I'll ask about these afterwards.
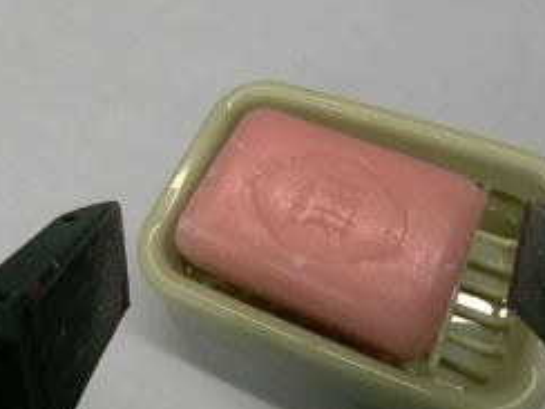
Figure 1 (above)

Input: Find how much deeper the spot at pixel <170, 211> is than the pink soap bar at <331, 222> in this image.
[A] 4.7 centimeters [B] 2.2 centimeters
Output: B
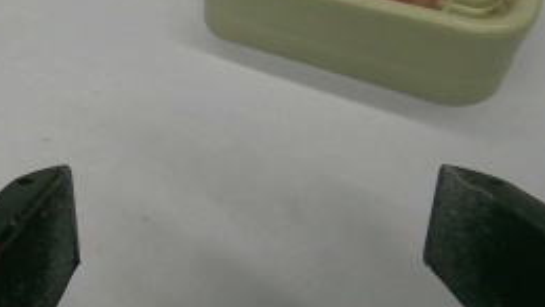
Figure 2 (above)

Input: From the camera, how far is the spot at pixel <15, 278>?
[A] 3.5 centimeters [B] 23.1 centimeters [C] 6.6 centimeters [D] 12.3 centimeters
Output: C
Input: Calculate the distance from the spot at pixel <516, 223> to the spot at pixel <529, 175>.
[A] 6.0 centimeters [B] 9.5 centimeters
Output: B
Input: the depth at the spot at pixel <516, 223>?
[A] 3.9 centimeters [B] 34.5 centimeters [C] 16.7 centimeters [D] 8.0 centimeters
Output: D
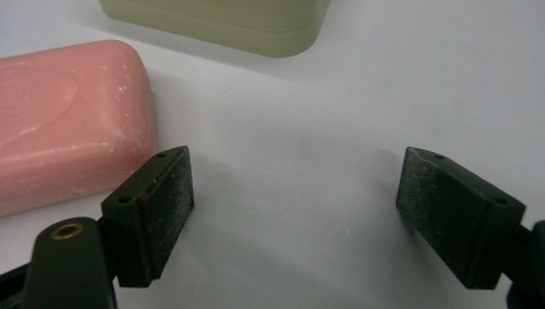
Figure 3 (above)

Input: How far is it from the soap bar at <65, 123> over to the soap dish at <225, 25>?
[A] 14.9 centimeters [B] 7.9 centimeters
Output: B
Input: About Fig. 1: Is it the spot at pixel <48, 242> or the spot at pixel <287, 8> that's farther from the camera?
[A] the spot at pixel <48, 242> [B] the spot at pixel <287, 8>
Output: B
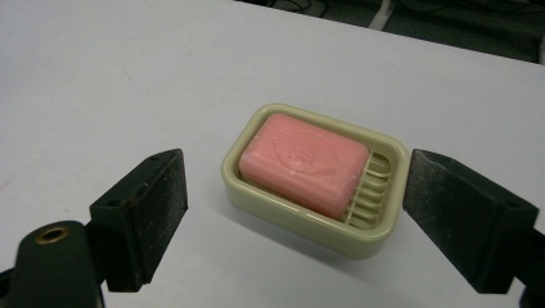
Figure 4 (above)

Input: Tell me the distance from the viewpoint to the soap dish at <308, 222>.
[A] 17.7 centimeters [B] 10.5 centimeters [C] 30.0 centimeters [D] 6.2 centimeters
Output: A
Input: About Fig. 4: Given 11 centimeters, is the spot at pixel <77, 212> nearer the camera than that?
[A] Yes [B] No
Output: B
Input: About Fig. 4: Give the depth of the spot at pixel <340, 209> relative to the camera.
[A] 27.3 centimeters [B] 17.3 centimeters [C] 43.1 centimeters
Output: B
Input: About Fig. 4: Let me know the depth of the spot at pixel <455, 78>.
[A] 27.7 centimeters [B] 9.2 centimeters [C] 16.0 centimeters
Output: A
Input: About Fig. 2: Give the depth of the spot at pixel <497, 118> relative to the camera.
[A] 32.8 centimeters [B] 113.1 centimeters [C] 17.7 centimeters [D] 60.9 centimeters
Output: C
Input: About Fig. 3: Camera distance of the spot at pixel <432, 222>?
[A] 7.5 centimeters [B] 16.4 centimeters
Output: A
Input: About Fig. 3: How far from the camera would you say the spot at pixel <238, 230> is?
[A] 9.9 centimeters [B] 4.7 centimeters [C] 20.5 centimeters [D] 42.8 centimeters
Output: A
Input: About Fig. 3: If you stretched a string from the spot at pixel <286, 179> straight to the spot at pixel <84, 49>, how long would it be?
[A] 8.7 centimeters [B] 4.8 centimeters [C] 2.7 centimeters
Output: A
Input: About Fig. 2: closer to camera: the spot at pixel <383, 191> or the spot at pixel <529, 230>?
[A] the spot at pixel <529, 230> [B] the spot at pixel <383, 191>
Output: A
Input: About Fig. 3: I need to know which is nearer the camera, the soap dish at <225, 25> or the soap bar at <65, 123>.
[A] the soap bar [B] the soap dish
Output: A
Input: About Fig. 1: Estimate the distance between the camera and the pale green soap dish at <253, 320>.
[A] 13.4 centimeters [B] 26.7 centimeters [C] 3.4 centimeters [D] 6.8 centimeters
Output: A
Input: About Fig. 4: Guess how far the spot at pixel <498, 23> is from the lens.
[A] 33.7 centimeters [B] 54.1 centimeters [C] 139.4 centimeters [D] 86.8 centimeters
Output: C
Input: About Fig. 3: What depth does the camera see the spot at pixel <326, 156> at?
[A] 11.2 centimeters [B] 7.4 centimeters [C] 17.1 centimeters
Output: A
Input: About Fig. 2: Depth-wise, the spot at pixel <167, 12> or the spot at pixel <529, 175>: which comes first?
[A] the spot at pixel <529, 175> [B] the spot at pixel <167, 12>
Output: A
